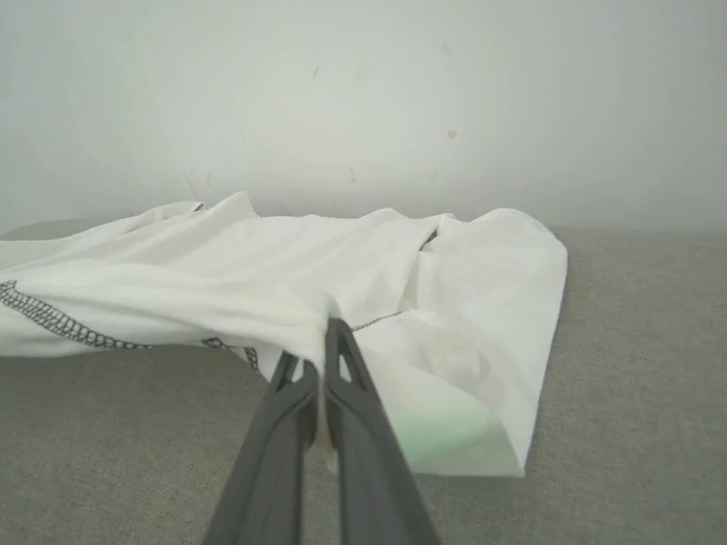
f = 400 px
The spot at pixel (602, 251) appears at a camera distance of 333 millimeters.
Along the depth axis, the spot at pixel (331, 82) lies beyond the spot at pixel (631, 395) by 249 millimeters.
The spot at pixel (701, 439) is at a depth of 188 millimeters.
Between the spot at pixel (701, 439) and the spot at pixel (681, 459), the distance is 16 millimeters.
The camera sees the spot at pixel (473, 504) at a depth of 177 millimeters.
